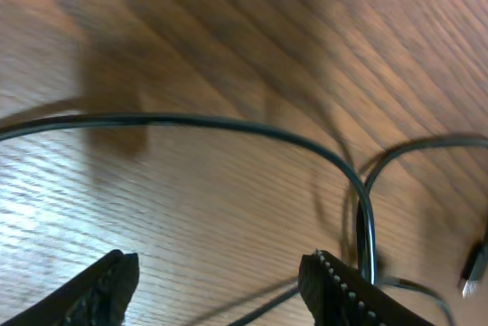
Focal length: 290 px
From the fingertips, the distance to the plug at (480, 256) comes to 24.7 cm.
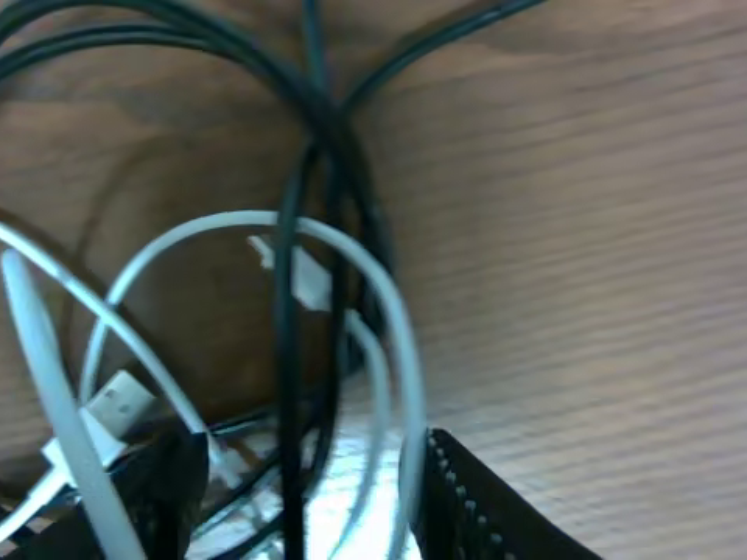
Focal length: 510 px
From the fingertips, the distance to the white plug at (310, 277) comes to 4.6 cm.
